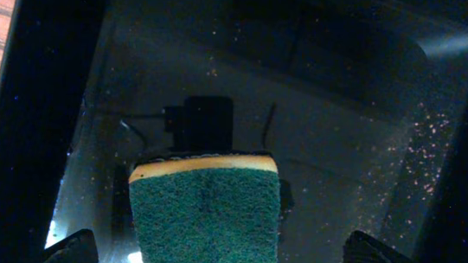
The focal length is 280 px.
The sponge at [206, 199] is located 1.6 cm from the end effector's fingertips.
